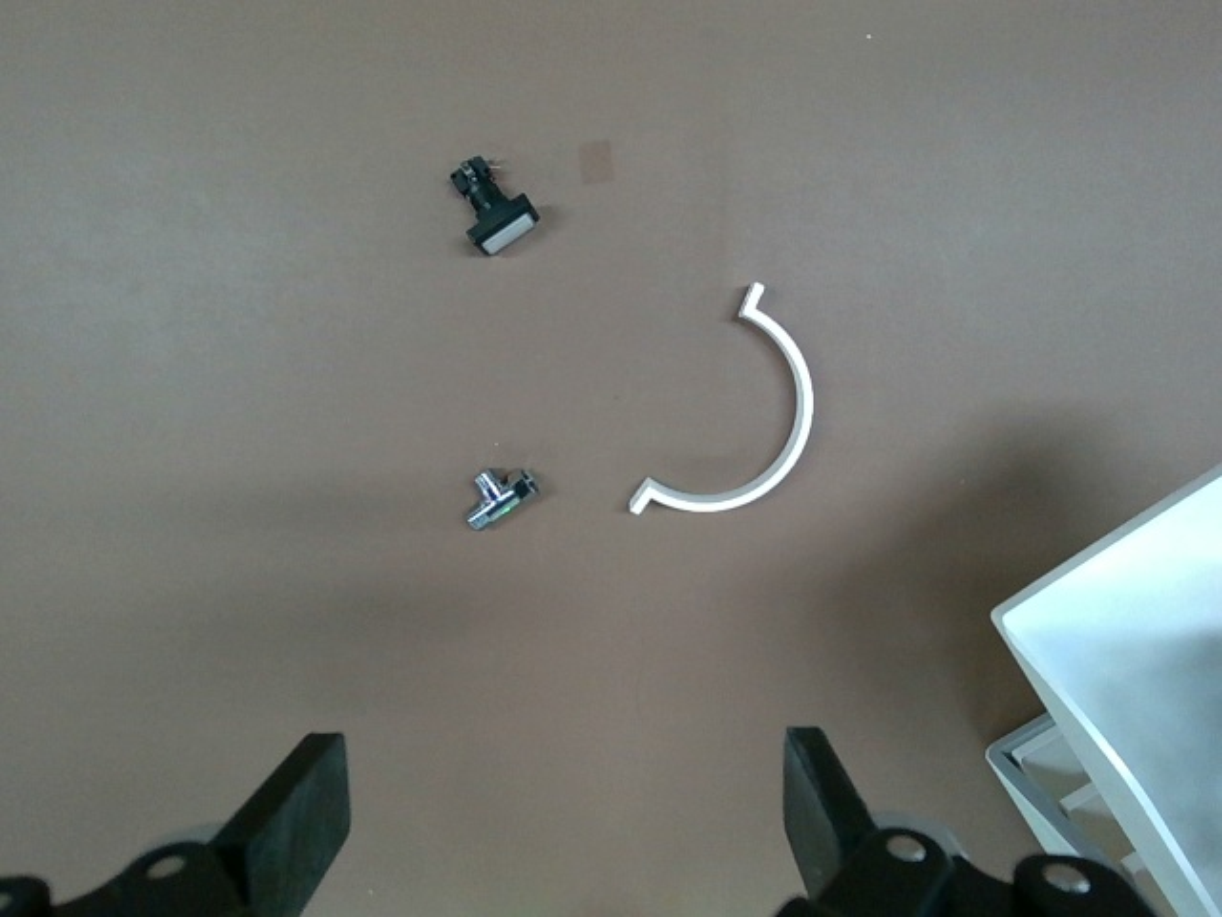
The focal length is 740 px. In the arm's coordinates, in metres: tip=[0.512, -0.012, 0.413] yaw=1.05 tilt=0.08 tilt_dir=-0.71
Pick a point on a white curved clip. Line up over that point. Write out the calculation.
White curved clip: at (652, 488)
Spot straight below the gripper: (612, 454)
Gap right in the image ≈ 0.031 m
Gap up in the image ≈ -0.025 m
Image right, in the arm's axes = (cos(yaw), sin(yaw)) = (cos(1.05), sin(1.05)) = (0.498, 0.867)
Image up, in the arm's axes = (-sin(yaw), cos(yaw)) = (-0.867, 0.498)
Move = gap right * image right + gap up * image up = 0.031 * (0.498, 0.867) + (-0.025) * (-0.867, 0.498) = (0.037, 0.014) m
Target = tip + move = (0.512, -0.012) + (0.037, 0.014) = (0.549, 0.002) m
Distance to move = sqrt(0.037^2 + 0.014^2) = 0.040 m
Already lined up (within 0.02 m)? 0.040 >= 0.02, so no
